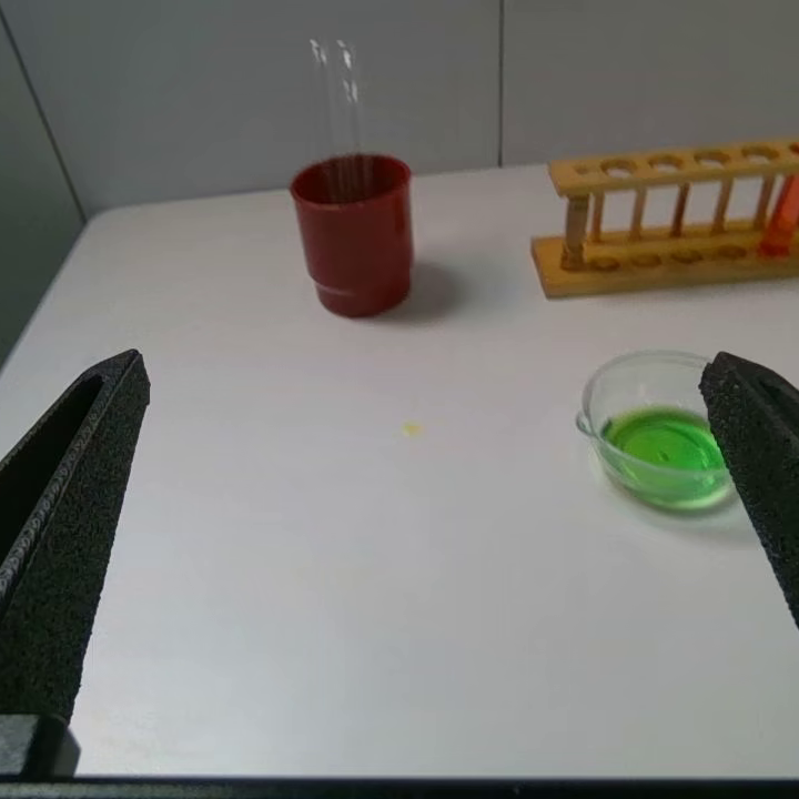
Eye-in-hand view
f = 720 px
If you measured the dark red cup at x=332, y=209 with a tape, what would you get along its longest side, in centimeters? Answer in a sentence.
End to end, the dark red cup at x=332, y=209 spans about 11.5 centimeters.
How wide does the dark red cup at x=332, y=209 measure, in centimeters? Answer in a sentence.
The width across the dark red cup at x=332, y=209 works out to 7.3 centimeters.
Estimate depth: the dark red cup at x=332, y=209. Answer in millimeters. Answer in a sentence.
Measured from the camera, the dark red cup at x=332, y=209 is 455 millimeters away.
